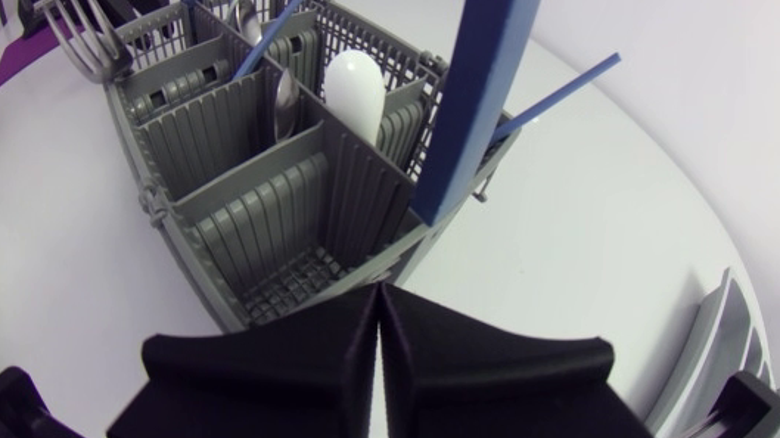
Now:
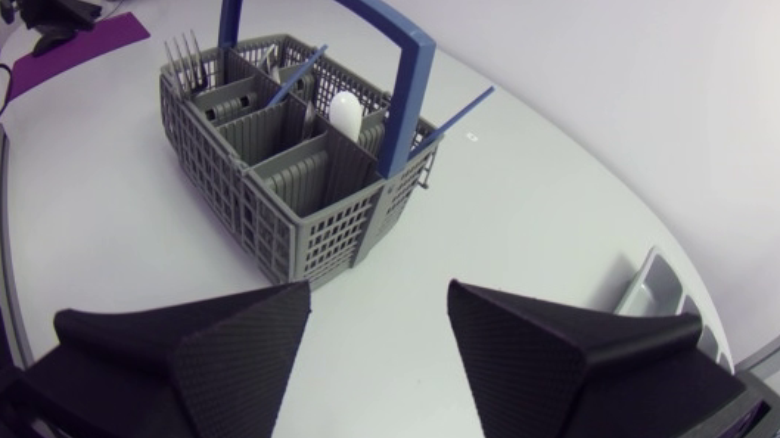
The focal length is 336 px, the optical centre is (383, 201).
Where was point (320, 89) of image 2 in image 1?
[327, 50]
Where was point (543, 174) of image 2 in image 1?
[611, 167]
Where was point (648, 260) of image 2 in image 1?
[724, 285]
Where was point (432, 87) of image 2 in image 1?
hidden
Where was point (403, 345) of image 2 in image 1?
hidden
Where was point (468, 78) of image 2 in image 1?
hidden
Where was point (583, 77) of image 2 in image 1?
[648, 51]
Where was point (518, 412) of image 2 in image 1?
on the gripper
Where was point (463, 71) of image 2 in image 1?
hidden
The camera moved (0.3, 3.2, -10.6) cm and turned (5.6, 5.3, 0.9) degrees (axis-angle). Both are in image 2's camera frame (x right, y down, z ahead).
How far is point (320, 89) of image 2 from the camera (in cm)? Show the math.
Same point in image 1: (327, 50)
Lens distortion: too large to triangulate
Estimated depth ≈ 32.9 cm
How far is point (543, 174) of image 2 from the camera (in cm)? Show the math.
Same point in image 1: (611, 167)
Lens distortion: too large to triangulate
Estimated depth ≈ 49.7 cm
